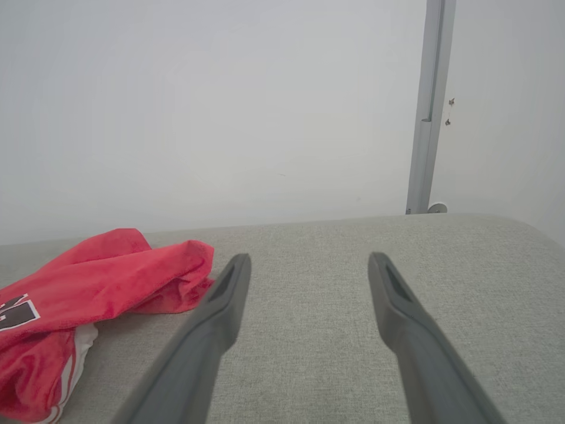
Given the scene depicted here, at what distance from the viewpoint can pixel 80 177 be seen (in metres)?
0.612

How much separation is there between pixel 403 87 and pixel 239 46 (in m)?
0.290

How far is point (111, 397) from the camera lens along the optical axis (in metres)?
0.239

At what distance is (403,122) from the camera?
0.528 meters

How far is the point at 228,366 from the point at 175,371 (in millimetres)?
204

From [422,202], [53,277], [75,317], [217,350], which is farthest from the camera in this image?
[422,202]

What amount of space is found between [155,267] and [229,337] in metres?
0.209

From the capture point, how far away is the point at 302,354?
0.247 metres

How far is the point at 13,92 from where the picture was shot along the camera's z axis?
0.529 meters

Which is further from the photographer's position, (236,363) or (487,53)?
(487,53)

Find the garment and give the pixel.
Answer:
(75, 282)

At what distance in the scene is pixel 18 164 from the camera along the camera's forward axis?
603 mm

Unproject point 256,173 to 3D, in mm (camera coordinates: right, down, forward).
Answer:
(-52, -78, 596)

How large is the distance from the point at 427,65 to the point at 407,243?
0.365m

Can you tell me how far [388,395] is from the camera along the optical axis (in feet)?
0.693

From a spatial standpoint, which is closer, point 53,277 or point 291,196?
point 53,277

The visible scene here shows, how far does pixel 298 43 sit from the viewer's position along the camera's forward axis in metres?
0.475

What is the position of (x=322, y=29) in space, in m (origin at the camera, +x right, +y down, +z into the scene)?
(0.065, -0.296, 0.463)

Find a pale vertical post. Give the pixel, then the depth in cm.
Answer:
(430, 106), 56.4 cm
